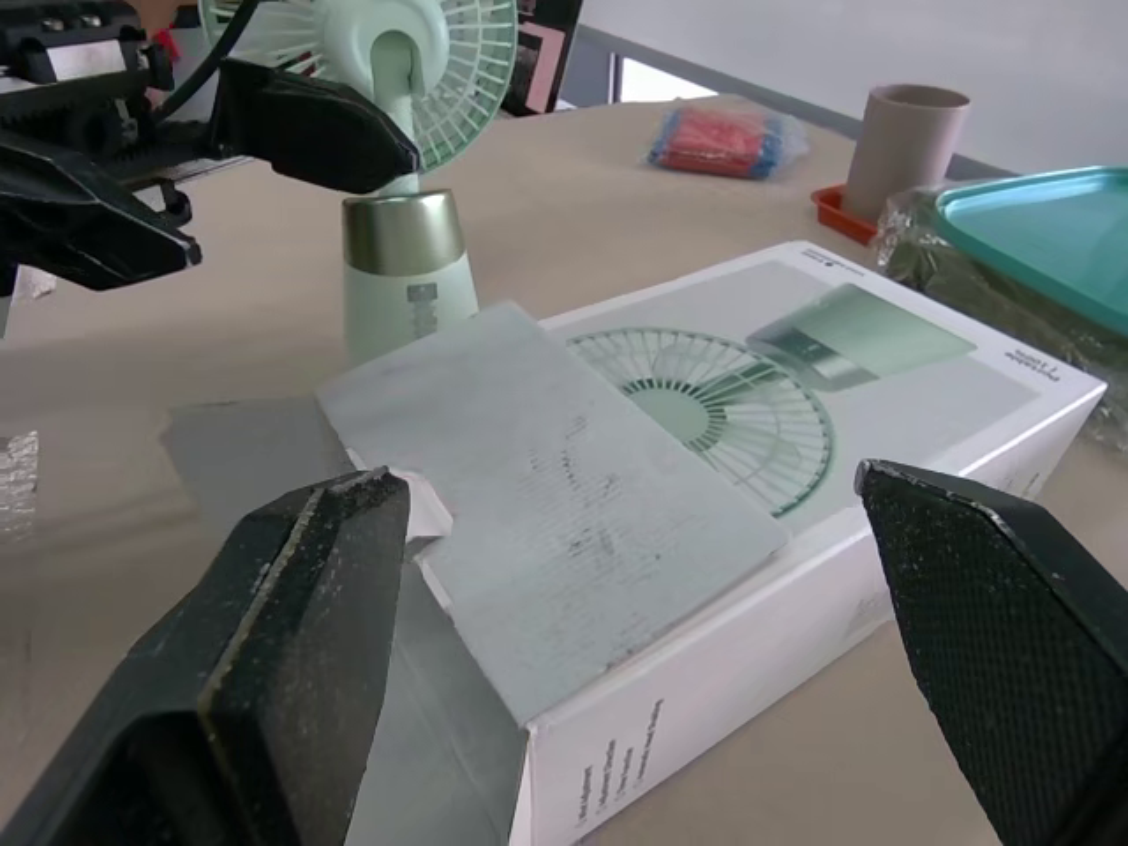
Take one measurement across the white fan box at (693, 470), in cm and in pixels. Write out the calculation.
Real size ≈ 17.5 cm
Opposite edges: (654, 288), (748, 720)
Size in the image = √((748 - 654)² + (720 - 288)²) = 442 px
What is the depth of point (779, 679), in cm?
22.5
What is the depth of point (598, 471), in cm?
20.0
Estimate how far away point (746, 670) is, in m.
0.199
